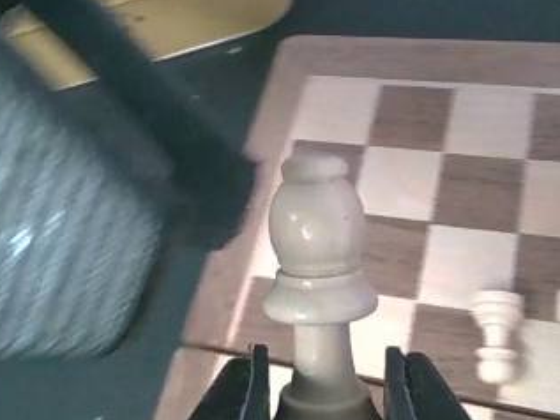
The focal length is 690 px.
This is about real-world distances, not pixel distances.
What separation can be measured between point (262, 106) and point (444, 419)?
0.772 feet

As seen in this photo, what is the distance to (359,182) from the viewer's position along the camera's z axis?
0.27 metres

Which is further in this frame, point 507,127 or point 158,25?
point 158,25

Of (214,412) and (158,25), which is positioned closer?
(214,412)

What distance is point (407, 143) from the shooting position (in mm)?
267

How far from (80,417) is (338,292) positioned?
228 millimetres

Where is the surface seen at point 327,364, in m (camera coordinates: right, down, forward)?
(0.006, 0.018, 0.085)

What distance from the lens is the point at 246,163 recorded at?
0.12 metres

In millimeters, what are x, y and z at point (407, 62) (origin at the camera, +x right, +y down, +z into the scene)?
(53, -62, 285)

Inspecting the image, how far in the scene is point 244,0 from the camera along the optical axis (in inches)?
13.08

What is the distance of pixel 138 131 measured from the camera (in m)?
0.12

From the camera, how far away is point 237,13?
1.110 ft

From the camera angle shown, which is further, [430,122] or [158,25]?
[158,25]

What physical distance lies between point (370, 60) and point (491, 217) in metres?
0.09

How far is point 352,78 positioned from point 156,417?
0.15m

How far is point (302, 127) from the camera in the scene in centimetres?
28.6

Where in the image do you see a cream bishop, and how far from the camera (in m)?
(322, 311), 0.084 m

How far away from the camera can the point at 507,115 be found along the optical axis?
26.0cm
